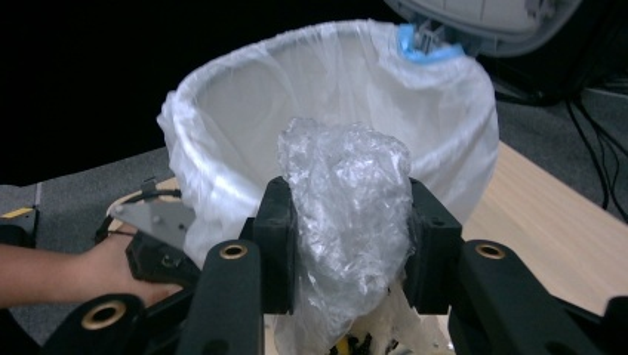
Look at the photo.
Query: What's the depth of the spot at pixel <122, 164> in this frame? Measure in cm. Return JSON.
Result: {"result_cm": 143.5}
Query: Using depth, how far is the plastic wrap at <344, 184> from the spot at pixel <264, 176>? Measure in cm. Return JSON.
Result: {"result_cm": 27.9}
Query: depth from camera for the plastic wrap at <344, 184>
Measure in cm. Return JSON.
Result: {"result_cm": 8.7}
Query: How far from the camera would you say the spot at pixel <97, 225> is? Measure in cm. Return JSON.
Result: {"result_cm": 122.5}
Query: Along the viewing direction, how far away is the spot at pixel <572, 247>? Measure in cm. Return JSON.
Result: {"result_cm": 39.0}
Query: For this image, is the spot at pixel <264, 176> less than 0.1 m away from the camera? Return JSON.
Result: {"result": false}
